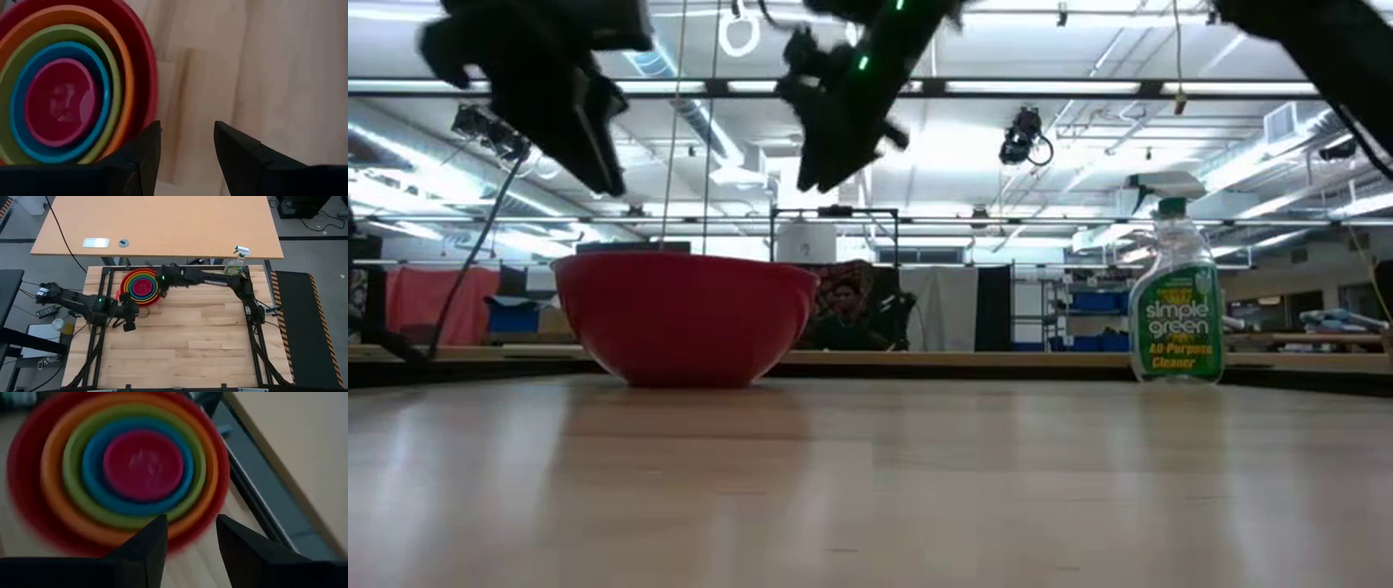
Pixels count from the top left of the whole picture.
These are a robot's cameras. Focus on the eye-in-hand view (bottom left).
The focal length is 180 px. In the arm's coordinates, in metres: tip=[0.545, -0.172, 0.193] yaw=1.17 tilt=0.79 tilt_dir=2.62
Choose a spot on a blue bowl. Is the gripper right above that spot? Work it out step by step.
Blue bowl: at (93, 463)
Going straight down, the gripper lands at: (172, 542)
Gap right in the image ~ -0.109 m
Gap up in the image ~ 0.105 m
Image right, in the arm's axes = (cos(yaw), sin(yaw)) = (cos(1.17), sin(1.17)) = (0.390, 0.921)
Image up, in the arm's axes = (-sin(yaw), cos(yaw)) = (-0.921, 0.390)
Move = gap right * image right + gap up * image up = -0.109 * (0.390, 0.921) + 0.105 * (-0.921, 0.390) = (-0.139, -0.059) m
Target = tip + move = (0.545, -0.172) + (-0.139, -0.059) = (0.406, -0.231) m
Length of the move = sqrt((-0.139)**2 + (-0.059)**2) = 0.151 m
Lined up (within 0.02 m)? 0.151 >= 0.02, so no
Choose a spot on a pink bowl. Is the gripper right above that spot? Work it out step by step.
Pink bowl: at (142, 465)
Going straight down, the gripper lands at: (172, 542)
Gap right in the image ~ -0.043 m
Gap up in the image ~ 0.115 m
Image right, in the arm's axes = (cos(yaw), sin(yaw)) = (cos(1.17), sin(1.17)) = (0.390, 0.921)
Image up, in the arm's axes = (-sin(yaw), cos(yaw)) = (-0.921, 0.390)
Move = gap right * image right + gap up * image up = -0.043 * (0.390, 0.921) + 0.115 * (-0.921, 0.390) = (-0.123, 0.005) m
Target = tip + move = (0.545, -0.172) + (-0.123, 0.005) = (0.422, -0.167) m
Length of the move = sqrt((-0.123)**2 + 0.005**2) = 0.123 m
Lined up (within 0.02 m)? 0.123 >= 0.02, so no
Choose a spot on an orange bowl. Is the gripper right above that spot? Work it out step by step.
Orange bowl: at (51, 468)
Going straight down, the gripper lands at: (172, 542)
Gap right in the image ~ -0.147 m
Gap up in the image ~ 0.081 m
Image right, in the arm's axes = (cos(yaw), sin(yaw)) = (cos(1.17), sin(1.17)) = (0.390, 0.921)
Image up, in the arm's axes = (-sin(yaw), cos(yaw)) = (-0.921, 0.390)
Move = gap right * image right + gap up * image up = -0.147 * (0.390, 0.921) + 0.081 * (-0.921, 0.390) = (-0.132, -0.104) m
Target = tip + move = (0.545, -0.172) + (-0.132, -0.104) = (0.413, -0.276) m
Length of the move = sqrt((-0.132)**2 + (-0.104)**2) = 0.168 m
Lined up (within 0.02 m)? 0.168 >= 0.02, so no
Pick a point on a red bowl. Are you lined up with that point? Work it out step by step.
Red bowl: at (23, 468)
Going straight down, the gripper lands at: (172, 542)
Gap right in the image ~ -0.171 m
Gap up in the image ~ 0.074 m
Image right, in the arm's axes = (cos(yaw), sin(yaw)) = (cos(1.17), sin(1.17)) = (0.390, 0.921)
Image up, in the arm's axes = (-sin(yaw), cos(yaw)) = (-0.921, 0.390)
Move = gap right * image right + gap up * image up = -0.171 * (0.390, 0.921) + 0.074 * (-0.921, 0.390) = (-0.135, -0.129) m
Target = tip + move = (0.545, -0.172) + (-0.135, -0.129) = (0.410, -0.301) m
Length of the move = sqrt((-0.135)**2 + (-0.129)**2) = 0.187 m
Lined up (within 0.02 m)? 0.187 >= 0.02, so no
